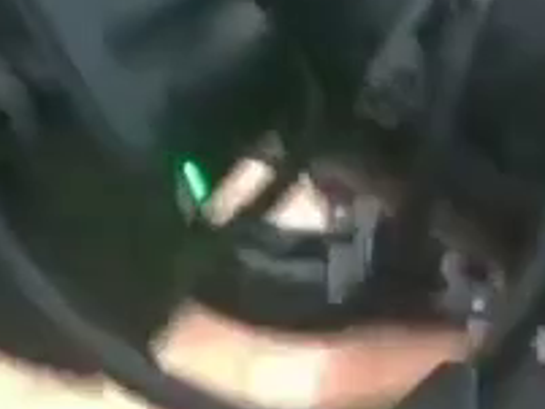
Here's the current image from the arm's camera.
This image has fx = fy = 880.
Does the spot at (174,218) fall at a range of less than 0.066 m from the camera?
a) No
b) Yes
a
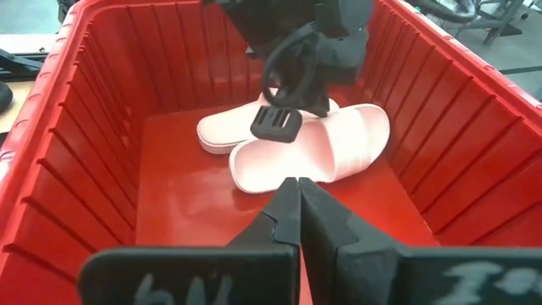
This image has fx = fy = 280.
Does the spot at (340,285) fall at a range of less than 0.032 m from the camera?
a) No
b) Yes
a
